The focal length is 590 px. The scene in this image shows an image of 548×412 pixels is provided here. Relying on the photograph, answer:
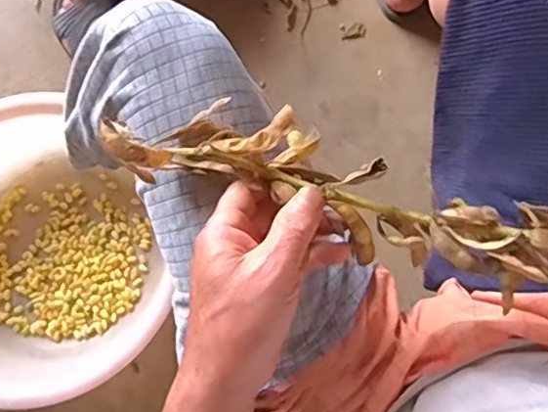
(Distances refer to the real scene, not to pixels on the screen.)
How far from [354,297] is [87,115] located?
0.25 metres

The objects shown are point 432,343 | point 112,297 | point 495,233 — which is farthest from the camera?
point 112,297

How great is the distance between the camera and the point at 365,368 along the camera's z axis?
1.412 ft

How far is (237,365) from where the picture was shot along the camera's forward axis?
32.2 cm

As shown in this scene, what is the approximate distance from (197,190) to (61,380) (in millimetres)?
421

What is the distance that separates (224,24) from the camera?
87.6 centimetres

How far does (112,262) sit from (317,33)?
449 mm

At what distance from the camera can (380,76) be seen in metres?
0.86

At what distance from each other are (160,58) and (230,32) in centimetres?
50.4

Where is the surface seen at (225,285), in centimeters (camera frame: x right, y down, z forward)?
(-2.6, 4.3, 32.9)

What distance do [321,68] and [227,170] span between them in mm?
521

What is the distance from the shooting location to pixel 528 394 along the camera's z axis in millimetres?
378

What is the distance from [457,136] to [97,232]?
52.6 cm

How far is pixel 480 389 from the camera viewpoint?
39.2cm

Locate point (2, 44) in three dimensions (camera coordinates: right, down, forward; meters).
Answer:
(-0.411, -0.247, 0.888)

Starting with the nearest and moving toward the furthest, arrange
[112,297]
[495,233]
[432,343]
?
[495,233]
[432,343]
[112,297]

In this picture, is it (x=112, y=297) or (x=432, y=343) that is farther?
(x=112, y=297)

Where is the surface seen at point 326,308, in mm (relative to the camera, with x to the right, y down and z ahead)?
(39, 72, 428)

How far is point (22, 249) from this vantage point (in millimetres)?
830

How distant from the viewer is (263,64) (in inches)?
34.53

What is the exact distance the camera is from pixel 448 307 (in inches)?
18.29

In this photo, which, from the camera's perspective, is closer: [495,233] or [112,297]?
[495,233]
